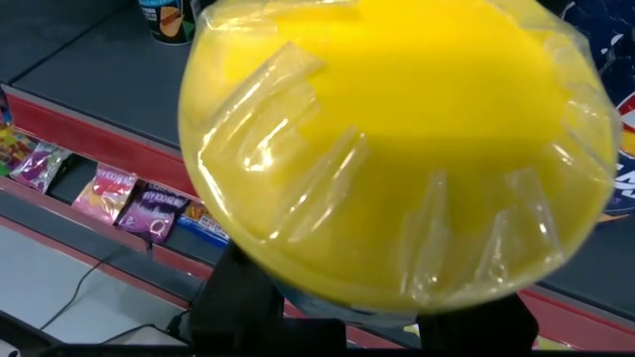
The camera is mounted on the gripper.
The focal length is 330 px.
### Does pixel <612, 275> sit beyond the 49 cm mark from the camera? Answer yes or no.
No.

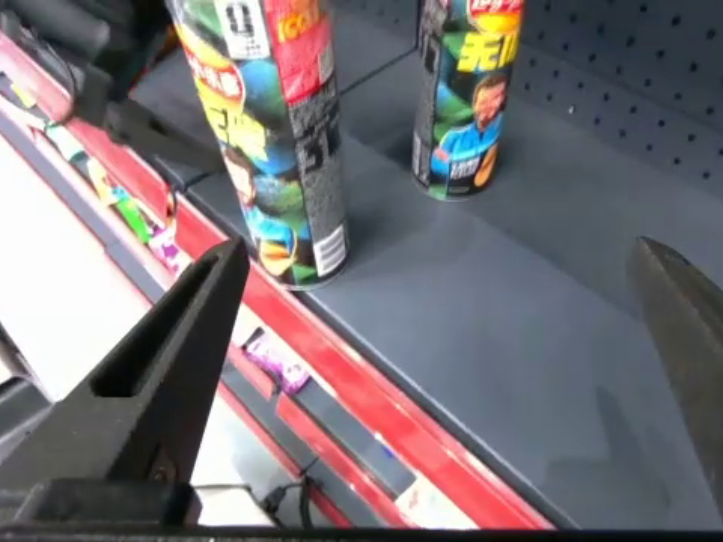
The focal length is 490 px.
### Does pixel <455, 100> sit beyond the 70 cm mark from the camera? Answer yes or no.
No.

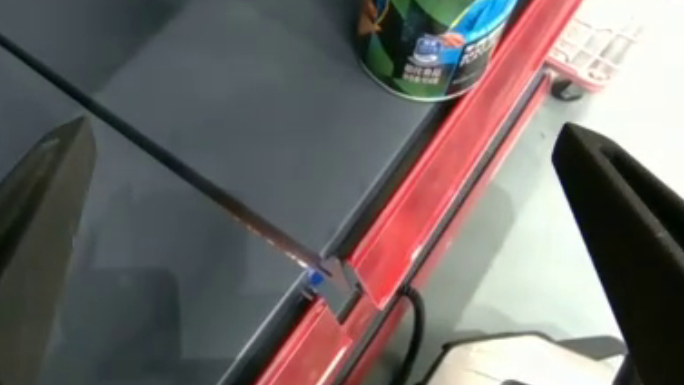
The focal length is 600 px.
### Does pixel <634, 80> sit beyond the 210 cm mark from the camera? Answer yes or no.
No.

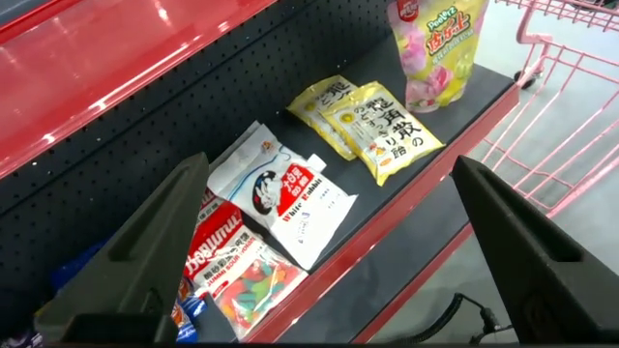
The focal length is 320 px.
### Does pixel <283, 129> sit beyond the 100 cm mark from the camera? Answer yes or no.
No.

